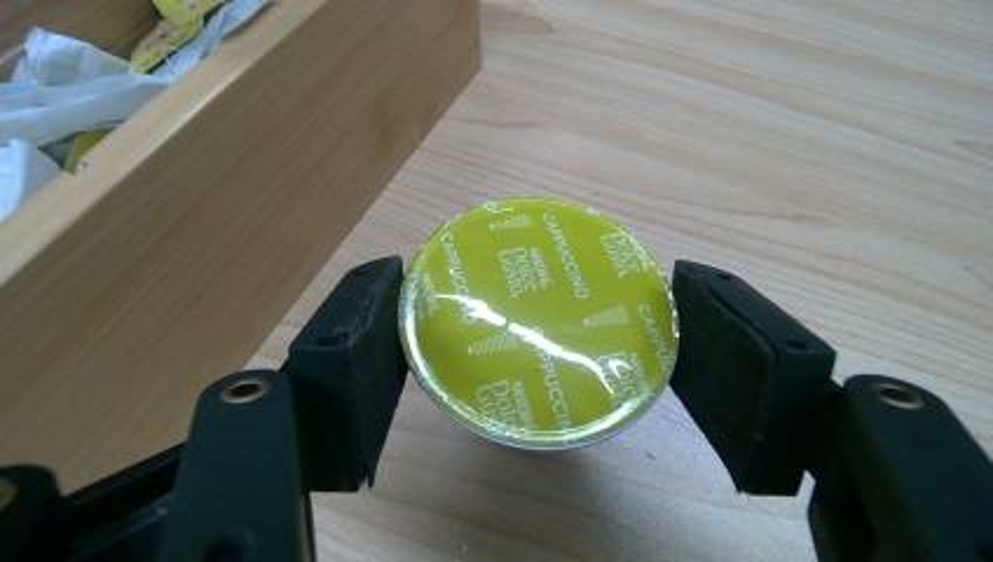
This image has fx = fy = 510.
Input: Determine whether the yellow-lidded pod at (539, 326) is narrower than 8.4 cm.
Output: yep
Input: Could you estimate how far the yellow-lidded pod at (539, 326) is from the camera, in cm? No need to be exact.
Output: 8 cm
